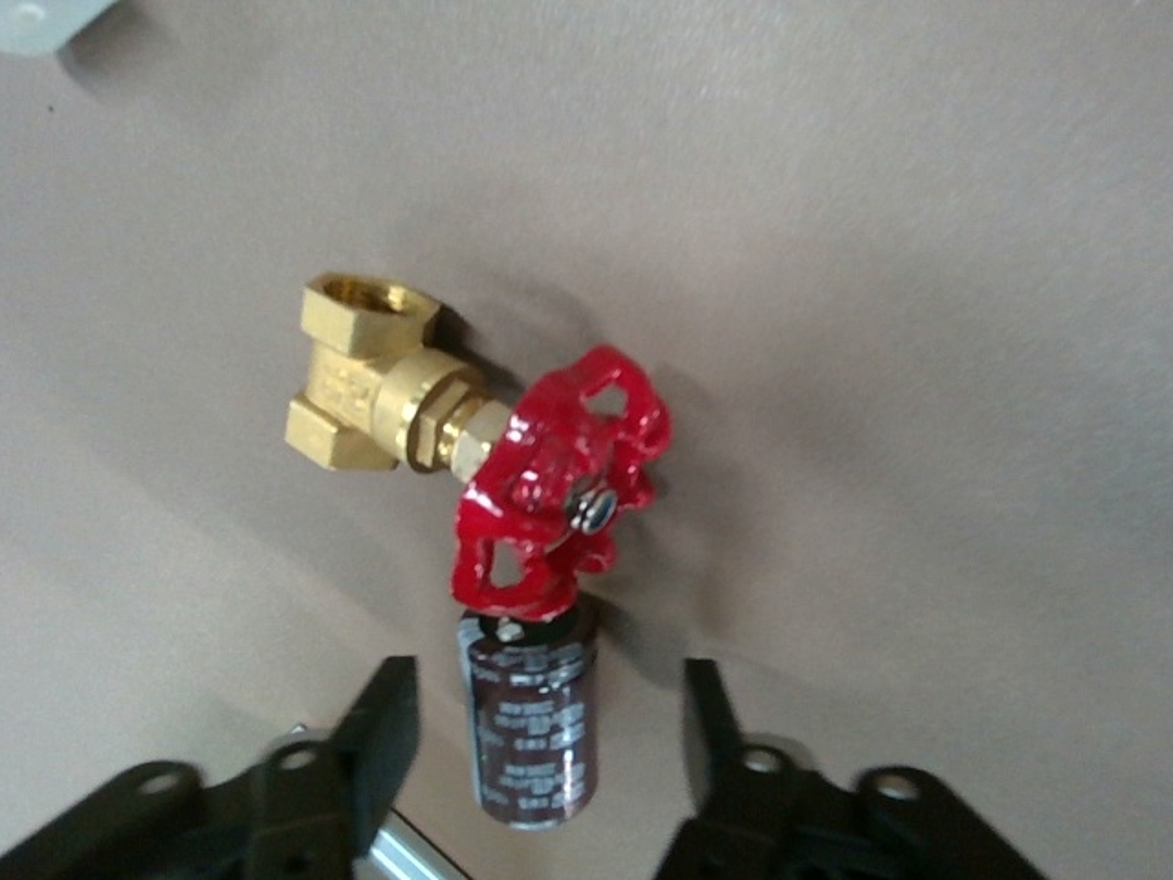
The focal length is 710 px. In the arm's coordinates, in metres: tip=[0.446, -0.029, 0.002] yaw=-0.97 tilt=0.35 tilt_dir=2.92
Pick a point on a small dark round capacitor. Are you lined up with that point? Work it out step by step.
Small dark round capacitor: at (534, 736)
Spot straight below the gripper: (547, 716)
Gap right in the picture ≈ 0.003 m
Gap up in the picture ≈ 0.009 m (measured in the arm's xy plane; from this camera angle, the point appears below the landing spot)
Picture right, in the arm's axes = (cos(yaw), sin(yaw)) = (cos(-0.97), sin(-0.97)) = (0.565, -0.825)
Picture up, in the arm's axes = (-sin(yaw), cos(yaw)) = (0.825, 0.565)
Move = gap right × picture right + gap up × picture up = 0.003 × (0.565, -0.825) + 0.009 × (0.825, 0.565) = (0.009, 0.003) m
Goal = tip + move = (0.446, -0.029) + (0.009, 0.003) = (0.455, -0.026) m
Length of the move = √(0.009² + 0.003²) = 0.009 m
Lined up (within 0.02 m)? 0.009 < 0.02, so yes
